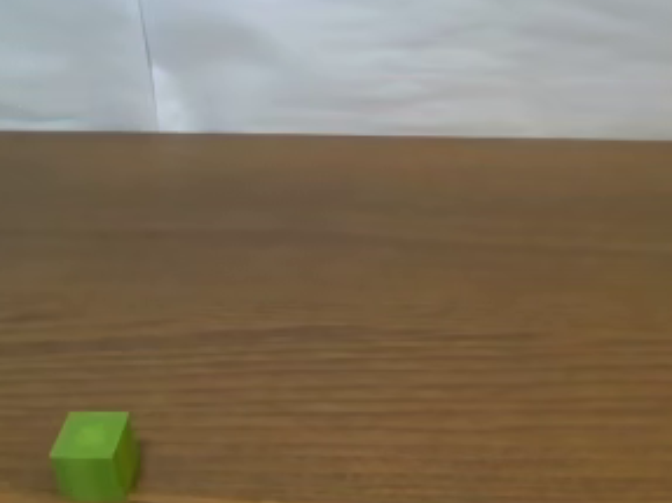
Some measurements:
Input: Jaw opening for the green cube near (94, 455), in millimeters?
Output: 36 millimeters
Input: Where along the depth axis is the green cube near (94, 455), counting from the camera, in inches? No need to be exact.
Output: 12 inches
